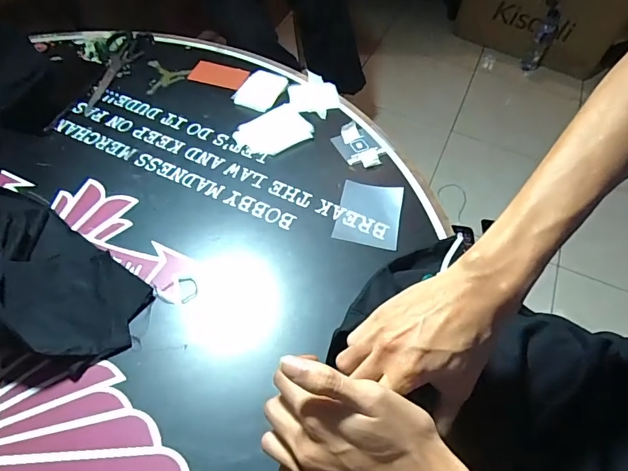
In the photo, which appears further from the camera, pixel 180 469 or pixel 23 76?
pixel 23 76

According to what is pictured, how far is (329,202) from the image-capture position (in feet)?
1.812

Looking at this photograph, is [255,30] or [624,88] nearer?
[624,88]

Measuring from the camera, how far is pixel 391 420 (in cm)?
28.1

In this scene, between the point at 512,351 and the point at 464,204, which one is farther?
the point at 464,204

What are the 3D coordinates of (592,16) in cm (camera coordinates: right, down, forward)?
(97.4, -76.7, 151.8)

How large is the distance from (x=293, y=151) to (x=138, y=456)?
39.8 centimetres

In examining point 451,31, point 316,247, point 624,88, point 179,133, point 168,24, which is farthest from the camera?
point 451,31

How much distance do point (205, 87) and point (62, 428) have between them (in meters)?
0.494

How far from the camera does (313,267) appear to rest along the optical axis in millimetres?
496

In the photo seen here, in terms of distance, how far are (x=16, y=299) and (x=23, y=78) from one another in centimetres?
39.7

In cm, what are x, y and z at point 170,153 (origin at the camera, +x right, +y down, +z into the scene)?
(-19.5, -11.2, 59.0)

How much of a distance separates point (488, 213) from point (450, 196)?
11.7 centimetres

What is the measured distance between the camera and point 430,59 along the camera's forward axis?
1.703 m

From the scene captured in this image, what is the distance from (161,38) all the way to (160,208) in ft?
1.223

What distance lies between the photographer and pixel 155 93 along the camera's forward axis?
0.653m

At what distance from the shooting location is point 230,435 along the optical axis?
394mm

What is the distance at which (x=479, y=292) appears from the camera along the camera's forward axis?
329 millimetres

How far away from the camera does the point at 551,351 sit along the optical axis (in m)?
0.453

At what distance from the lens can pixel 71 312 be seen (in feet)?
1.450

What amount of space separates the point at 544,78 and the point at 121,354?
178.8cm

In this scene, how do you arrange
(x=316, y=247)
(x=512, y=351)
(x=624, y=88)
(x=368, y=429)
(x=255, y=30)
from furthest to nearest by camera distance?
(x=255, y=30) → (x=316, y=247) → (x=512, y=351) → (x=624, y=88) → (x=368, y=429)

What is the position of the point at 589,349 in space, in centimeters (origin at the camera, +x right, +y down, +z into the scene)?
(28.9, 11.9, 45.6)
